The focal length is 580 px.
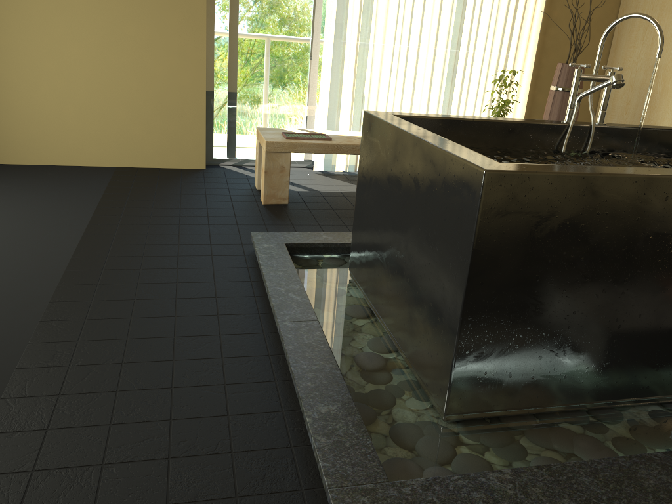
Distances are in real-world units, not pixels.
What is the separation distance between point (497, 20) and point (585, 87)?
1.04 metres

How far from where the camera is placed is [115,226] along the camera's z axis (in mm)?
3038

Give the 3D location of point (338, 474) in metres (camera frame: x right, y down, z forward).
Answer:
(0.01, 0.53, 1.33)

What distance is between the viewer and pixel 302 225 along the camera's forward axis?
3.31 metres

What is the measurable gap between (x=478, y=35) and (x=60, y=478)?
4193 millimetres

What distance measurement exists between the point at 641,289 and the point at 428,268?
595 mm

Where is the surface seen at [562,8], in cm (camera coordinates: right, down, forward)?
(180, -187, 463)

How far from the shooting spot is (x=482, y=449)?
156 centimetres

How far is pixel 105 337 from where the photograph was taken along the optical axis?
1.98 m

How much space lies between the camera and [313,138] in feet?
12.0

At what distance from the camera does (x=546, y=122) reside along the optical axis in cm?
248

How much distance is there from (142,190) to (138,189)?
3cm

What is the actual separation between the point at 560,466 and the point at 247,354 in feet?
3.32

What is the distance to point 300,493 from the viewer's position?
54.2 inches

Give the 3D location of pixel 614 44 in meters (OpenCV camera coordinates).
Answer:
(2.30, -1.63, 4.80)

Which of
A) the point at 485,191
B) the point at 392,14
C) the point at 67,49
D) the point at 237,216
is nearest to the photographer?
the point at 485,191

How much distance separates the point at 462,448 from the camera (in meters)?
1.56

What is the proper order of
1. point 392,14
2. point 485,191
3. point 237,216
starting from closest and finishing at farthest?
point 485,191, point 237,216, point 392,14

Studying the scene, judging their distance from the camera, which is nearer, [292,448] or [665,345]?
[292,448]

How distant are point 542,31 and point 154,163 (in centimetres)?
321

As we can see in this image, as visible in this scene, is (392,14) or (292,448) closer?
(292,448)

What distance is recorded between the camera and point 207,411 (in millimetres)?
1644

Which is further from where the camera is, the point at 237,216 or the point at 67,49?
the point at 67,49
